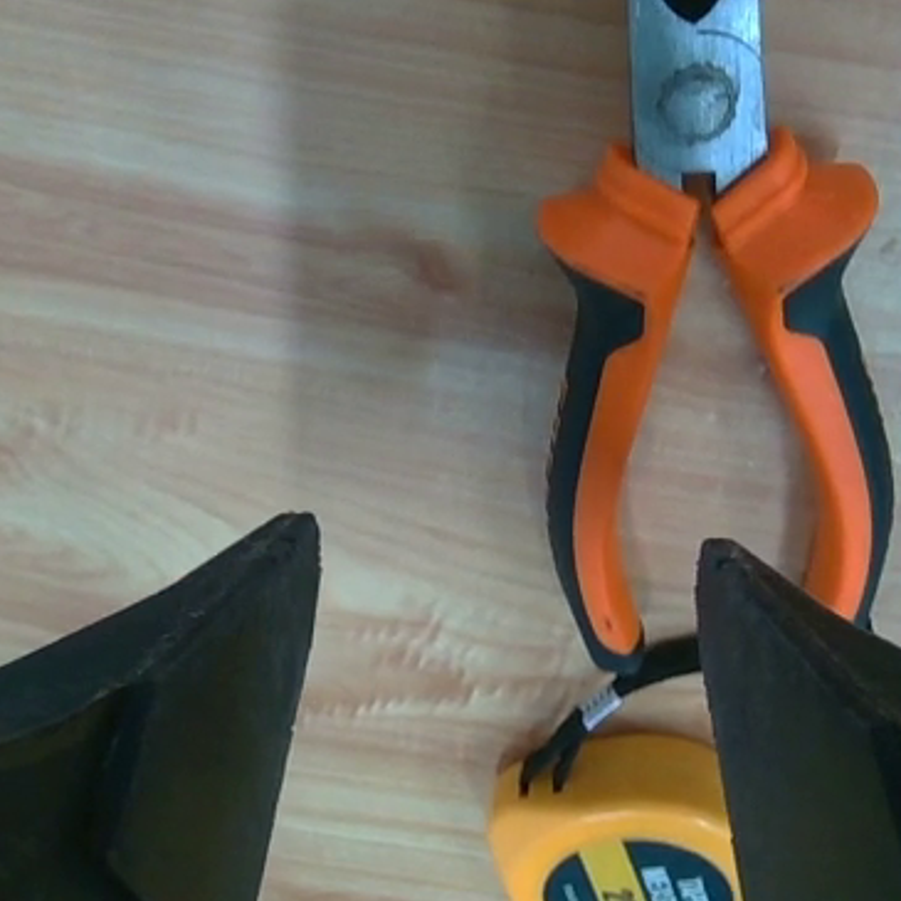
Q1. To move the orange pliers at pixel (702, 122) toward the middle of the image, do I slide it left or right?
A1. Left.

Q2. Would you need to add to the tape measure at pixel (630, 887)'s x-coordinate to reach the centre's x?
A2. No.

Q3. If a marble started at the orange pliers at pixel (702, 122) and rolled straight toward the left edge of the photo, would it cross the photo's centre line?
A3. Yes.

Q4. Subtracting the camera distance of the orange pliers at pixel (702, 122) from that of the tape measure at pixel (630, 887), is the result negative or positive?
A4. Positive.

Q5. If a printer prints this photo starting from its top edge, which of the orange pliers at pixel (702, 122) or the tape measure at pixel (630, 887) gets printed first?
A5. The orange pliers.

